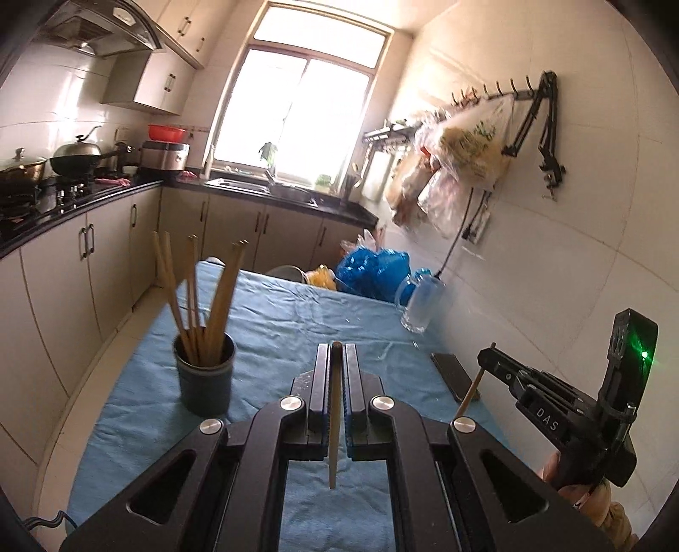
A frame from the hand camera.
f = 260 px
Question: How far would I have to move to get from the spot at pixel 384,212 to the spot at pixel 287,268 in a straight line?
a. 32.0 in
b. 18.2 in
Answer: a

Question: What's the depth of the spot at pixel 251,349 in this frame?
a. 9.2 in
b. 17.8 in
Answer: b

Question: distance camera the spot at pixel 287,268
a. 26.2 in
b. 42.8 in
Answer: b

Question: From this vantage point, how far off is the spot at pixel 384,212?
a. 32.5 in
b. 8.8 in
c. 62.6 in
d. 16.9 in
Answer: c

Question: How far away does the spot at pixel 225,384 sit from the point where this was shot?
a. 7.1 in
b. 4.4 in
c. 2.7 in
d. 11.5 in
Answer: d

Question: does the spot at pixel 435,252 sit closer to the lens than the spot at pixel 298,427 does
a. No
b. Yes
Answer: a

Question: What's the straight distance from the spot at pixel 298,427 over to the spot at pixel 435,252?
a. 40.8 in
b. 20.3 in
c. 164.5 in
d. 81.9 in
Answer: a

